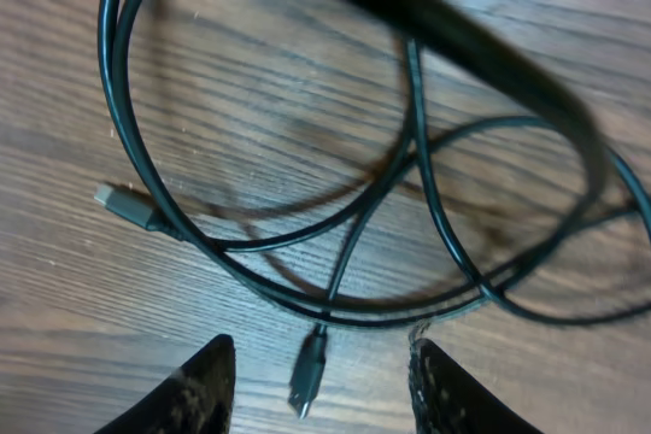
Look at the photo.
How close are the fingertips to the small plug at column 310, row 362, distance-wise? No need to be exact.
Around 4 inches.
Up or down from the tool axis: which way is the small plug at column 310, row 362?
Down.
